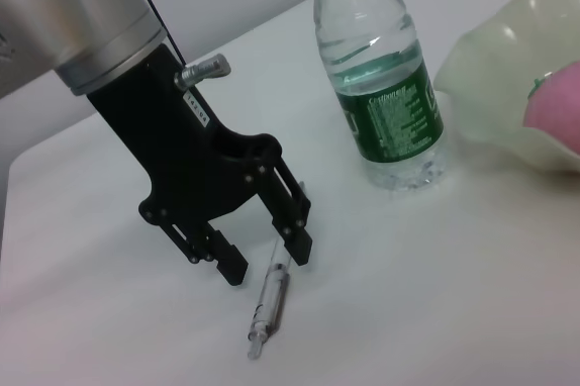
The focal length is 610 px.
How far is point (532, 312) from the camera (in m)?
0.30
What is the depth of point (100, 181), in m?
0.60
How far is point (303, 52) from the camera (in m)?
0.67
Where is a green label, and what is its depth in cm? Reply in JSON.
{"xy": [394, 122], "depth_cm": 37.7}
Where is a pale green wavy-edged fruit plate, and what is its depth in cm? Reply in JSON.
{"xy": [554, 26], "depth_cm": 44.0}
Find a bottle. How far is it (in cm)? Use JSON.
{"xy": [368, 42], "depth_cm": 35.7}
